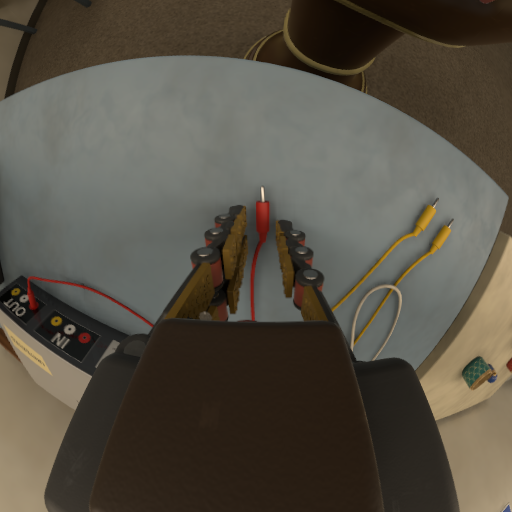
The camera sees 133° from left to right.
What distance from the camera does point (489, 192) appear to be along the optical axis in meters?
0.16

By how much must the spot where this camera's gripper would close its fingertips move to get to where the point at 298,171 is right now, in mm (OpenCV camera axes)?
(33, -61, 11)

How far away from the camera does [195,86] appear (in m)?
0.15

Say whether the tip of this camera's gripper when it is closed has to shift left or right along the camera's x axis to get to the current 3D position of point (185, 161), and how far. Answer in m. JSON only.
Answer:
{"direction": "left", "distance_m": 0.067}

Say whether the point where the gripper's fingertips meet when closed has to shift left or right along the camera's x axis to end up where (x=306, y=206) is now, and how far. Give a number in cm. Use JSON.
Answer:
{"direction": "right", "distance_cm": 4.2}

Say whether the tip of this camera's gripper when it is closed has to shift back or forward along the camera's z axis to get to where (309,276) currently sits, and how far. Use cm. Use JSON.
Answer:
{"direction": "back", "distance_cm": 6.2}

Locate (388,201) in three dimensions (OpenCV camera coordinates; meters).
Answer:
(0.129, -0.053, 0.185)

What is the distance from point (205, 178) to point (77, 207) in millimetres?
166

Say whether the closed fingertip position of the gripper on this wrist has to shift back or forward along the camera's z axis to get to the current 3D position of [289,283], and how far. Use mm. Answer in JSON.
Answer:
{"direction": "back", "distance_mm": 52}

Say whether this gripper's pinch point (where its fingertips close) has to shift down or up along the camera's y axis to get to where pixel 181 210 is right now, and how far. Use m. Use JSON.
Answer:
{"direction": "up", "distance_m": 0.031}

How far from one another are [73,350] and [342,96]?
0.42 meters

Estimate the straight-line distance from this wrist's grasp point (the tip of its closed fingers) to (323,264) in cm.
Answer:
8.2

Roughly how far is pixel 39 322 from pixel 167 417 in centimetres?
37.0

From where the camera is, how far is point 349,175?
178 millimetres

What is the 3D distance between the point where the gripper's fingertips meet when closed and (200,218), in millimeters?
68

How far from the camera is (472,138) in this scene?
758 millimetres

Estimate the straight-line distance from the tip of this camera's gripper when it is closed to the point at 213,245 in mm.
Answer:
60

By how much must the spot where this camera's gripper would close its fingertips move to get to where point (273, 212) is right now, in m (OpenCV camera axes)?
(0.012, -0.027, 0.027)

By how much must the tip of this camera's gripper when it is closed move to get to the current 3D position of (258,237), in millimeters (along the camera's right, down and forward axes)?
(-2, -5, 38)

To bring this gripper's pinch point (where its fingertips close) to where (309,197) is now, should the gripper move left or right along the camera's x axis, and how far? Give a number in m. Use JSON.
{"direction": "right", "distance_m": 0.044}
